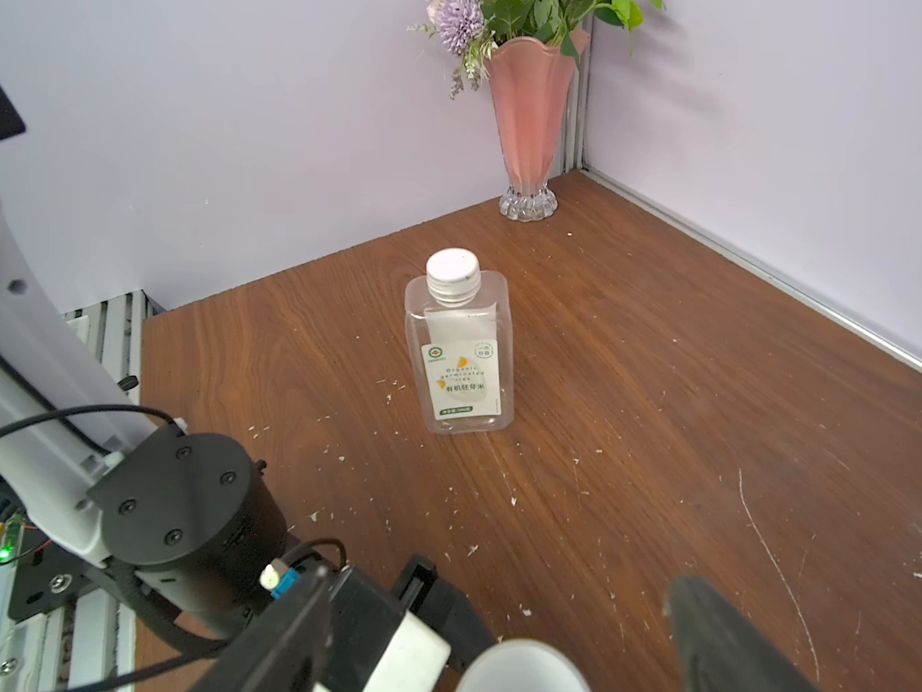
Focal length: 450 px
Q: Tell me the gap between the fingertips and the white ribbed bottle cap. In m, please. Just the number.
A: 0.266
